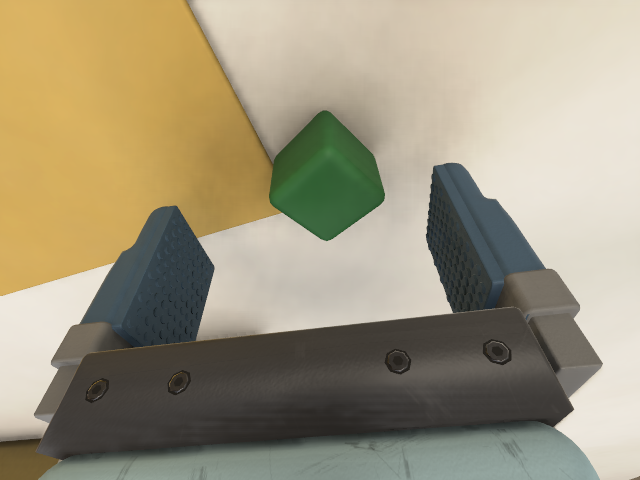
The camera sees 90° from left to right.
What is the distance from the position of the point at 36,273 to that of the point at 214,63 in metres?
0.173

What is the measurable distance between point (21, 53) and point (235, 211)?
93mm

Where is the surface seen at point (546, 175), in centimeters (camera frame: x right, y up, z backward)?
(11.0, 3.1, -15.6)

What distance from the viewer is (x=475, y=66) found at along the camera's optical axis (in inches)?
4.74

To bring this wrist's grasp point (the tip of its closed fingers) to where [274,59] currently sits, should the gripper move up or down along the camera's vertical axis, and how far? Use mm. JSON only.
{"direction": "up", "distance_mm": 59}

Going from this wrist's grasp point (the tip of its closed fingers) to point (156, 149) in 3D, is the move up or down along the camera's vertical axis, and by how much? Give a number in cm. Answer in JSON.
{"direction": "up", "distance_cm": 3.1}

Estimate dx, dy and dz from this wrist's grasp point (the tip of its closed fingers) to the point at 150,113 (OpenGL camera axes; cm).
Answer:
(-6.2, 4.2, 0.5)

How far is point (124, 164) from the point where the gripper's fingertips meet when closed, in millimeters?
86

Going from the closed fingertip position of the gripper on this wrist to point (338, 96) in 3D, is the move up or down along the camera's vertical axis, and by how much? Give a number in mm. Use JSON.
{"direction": "up", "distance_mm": 50}

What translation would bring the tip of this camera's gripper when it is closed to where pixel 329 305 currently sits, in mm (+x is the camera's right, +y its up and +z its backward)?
(11, -54, -99)

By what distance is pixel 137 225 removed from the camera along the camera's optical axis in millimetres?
167

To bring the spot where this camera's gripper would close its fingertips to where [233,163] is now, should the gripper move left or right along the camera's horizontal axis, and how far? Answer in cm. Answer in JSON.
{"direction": "left", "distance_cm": 3.4}

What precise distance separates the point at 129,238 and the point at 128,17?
0.107 metres

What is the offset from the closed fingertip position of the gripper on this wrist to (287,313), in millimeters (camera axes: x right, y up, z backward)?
(-19, -61, -105)

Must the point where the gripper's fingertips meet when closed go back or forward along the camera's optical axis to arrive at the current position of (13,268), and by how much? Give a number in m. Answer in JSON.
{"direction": "forward", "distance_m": 0.056}

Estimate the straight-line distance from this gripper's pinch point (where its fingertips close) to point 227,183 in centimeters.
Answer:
4.7

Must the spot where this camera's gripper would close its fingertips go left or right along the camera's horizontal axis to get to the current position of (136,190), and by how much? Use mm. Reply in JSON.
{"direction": "left", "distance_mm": 82}

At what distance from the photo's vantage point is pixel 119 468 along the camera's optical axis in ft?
0.181

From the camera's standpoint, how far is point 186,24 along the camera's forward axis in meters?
0.105

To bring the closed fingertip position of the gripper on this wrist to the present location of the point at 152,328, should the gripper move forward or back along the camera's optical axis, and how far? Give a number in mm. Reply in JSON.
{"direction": "back", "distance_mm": 32}
